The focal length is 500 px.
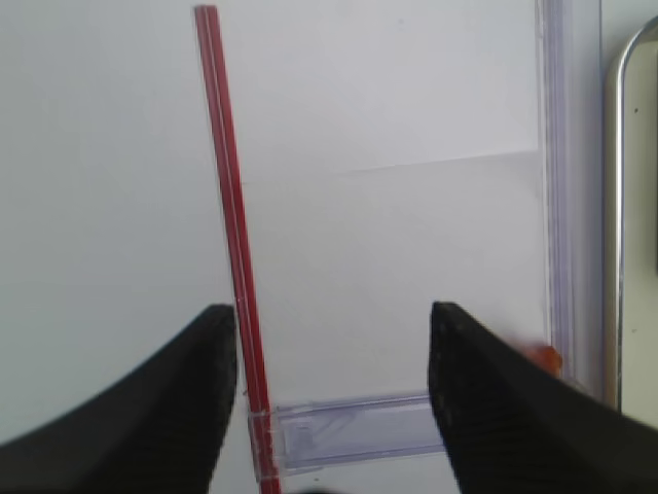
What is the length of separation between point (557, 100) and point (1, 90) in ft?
0.877

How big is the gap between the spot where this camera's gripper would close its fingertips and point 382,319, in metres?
0.151

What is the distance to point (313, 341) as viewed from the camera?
269mm

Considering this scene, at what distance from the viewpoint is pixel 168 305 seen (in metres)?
0.264

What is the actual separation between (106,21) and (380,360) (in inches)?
8.52

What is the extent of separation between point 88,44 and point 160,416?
0.718ft

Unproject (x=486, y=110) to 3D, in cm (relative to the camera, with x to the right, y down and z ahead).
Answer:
(7.7, -5.5, 24.8)

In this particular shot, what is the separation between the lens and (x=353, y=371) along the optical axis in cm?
27.3

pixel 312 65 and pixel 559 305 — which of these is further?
pixel 559 305

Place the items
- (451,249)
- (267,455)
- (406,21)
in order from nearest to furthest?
(406,21), (451,249), (267,455)

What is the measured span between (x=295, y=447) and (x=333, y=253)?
4.41 inches

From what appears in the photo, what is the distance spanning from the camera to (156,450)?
0.228ft

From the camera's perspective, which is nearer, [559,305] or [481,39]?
[481,39]

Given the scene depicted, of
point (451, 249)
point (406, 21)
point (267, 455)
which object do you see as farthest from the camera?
point (267, 455)

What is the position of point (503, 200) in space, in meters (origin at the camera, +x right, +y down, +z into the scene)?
(0.088, -0.012, 0.257)

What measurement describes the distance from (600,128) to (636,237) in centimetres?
6.0

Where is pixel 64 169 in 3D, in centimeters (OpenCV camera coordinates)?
(-13.1, -2.7, 24.9)

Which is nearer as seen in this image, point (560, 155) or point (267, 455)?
point (560, 155)

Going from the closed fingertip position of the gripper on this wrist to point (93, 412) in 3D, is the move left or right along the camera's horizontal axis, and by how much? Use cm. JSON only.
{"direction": "left", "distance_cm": 3.5}

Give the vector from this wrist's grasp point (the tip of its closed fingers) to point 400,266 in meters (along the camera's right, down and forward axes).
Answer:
(0.036, -0.006, 0.141)

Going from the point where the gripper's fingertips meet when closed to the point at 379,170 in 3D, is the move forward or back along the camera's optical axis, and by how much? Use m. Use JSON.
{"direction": "forward", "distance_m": 0.132}

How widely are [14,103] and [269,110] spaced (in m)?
0.121

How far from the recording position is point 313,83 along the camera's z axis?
0.244 metres

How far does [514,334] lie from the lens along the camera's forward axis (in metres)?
0.271

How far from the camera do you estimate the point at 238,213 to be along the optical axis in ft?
0.837

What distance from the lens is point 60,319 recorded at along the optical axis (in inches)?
10.39

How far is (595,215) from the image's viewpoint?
25.8cm
